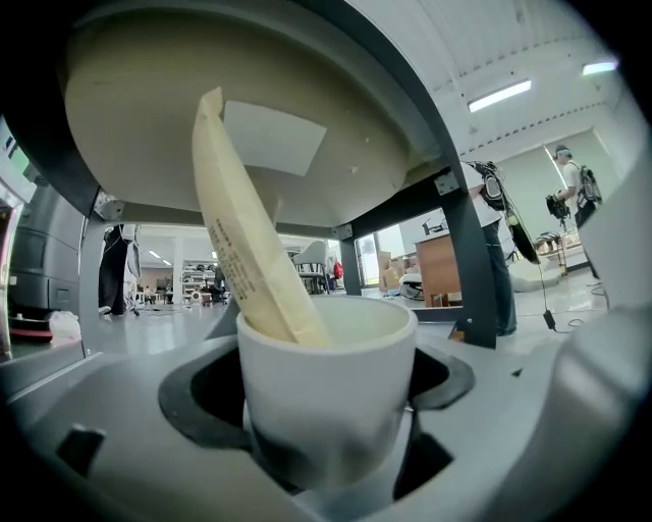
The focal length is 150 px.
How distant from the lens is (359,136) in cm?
13.3

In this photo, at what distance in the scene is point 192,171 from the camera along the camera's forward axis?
11.4cm

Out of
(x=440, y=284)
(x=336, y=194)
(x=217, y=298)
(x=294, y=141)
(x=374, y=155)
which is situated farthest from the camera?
(x=217, y=298)

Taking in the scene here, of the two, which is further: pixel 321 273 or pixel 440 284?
pixel 321 273

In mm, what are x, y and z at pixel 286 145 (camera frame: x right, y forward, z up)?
(-33, 115, 101)

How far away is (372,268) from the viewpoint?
487.8 cm

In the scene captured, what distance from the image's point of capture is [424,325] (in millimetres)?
276

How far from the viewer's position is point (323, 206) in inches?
9.09

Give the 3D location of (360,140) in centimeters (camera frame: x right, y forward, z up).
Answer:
(3.8, 13.7, 12.8)

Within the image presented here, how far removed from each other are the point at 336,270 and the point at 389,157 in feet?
17.972

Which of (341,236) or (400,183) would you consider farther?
(341,236)

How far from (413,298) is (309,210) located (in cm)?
151.7

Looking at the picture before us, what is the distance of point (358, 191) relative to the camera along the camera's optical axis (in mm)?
211

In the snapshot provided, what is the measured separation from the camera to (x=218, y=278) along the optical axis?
11.565 feet

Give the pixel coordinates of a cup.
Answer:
(327,399)

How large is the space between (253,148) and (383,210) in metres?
0.367

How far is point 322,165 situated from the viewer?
15.0cm

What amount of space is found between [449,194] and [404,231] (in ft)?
12.595
